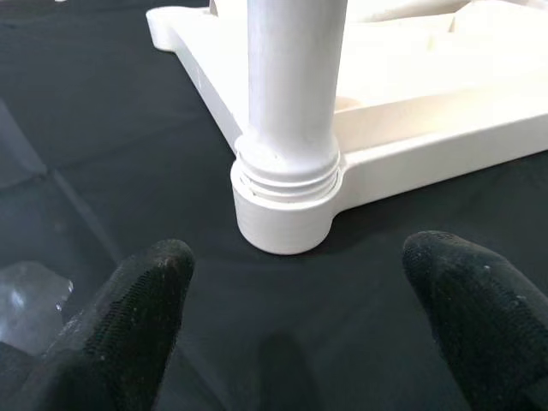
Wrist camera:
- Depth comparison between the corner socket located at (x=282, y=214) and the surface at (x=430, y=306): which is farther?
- I'd go with the corner socket located at (x=282, y=214).
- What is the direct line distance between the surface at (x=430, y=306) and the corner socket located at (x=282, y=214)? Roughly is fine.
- They're about 9 centimeters apart.
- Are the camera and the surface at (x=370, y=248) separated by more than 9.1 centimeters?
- Yep.
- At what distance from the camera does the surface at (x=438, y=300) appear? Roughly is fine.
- About 8 centimeters from the camera.
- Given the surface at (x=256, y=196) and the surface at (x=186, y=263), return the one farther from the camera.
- Farther: the surface at (x=256, y=196)
